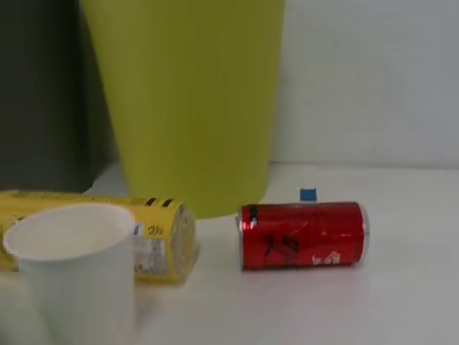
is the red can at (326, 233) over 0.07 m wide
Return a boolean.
false
